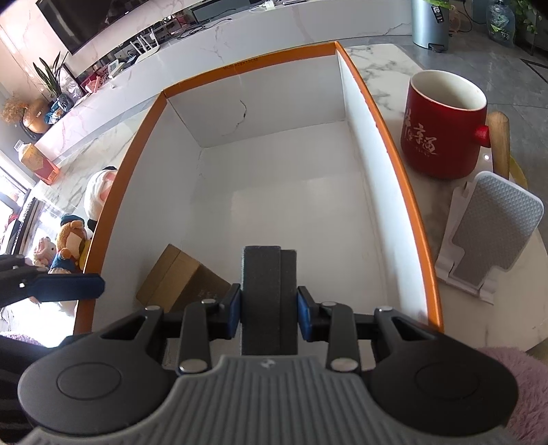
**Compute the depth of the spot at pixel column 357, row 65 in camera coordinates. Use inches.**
14.7

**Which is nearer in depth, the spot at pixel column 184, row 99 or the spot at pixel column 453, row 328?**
spot at pixel column 453, row 328

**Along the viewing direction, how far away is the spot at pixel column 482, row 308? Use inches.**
6.2

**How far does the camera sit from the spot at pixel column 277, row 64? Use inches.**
9.4

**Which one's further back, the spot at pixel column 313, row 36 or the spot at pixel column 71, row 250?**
spot at pixel column 313, row 36

